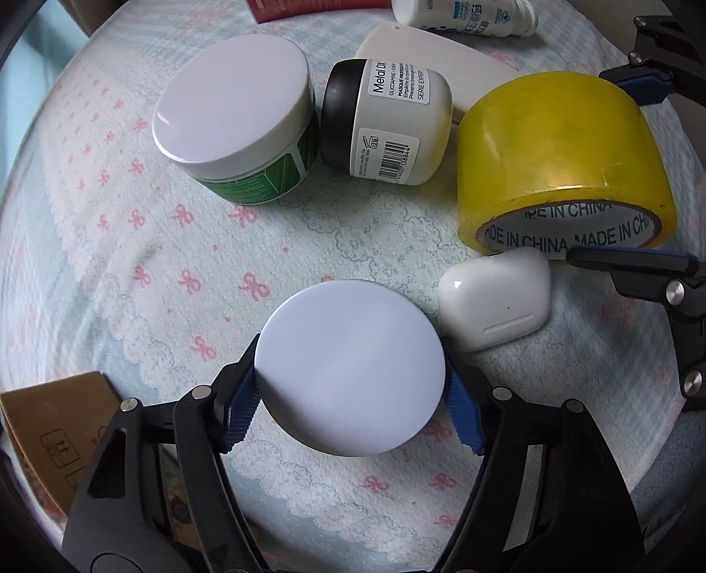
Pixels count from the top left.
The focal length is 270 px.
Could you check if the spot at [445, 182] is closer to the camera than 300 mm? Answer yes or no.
Yes
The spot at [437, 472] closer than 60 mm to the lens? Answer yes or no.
No
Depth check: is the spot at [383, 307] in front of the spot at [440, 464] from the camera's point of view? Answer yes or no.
Yes
